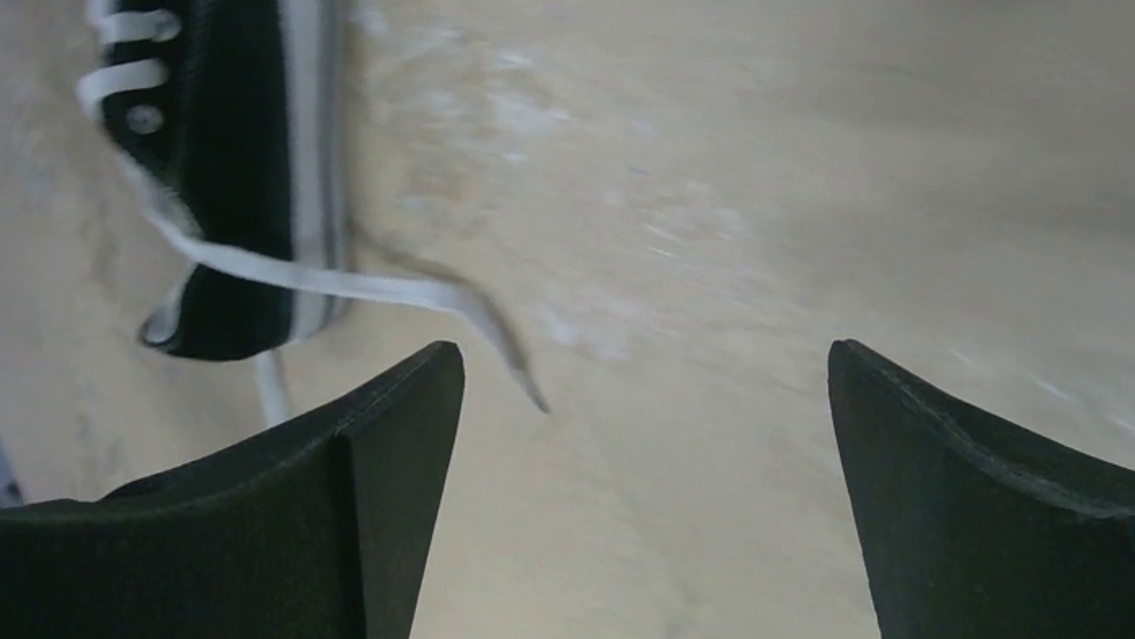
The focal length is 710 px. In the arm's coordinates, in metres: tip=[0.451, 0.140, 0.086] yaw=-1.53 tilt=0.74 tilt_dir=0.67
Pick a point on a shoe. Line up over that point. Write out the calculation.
Shoe: at (207, 96)
Where the gripper would land: (759, 264)
Error right in the picture ≈ -0.185 m
Error up in the picture ≈ 0.046 m
Picture right, in the arm's axes = (cos(yaw), sin(yaw)) = (cos(-1.53), sin(-1.53)) = (0.041, -0.999)
Picture up, in the arm's axes = (-sin(yaw), cos(yaw)) = (0.999, 0.041)
Move = error right × picture right + error up × picture up = -0.185 × (0.041, -0.999) + 0.046 × (0.999, 0.041) = (0.038, 0.187) m
Goal = tip + move = (0.451, 0.140) + (0.038, 0.187) = (0.489, 0.327) m
Distance to move = √(0.038² + 0.187²) = 0.191 m
Already lined up (within 0.02 m)? 0.191 ≥ 0.02, so no
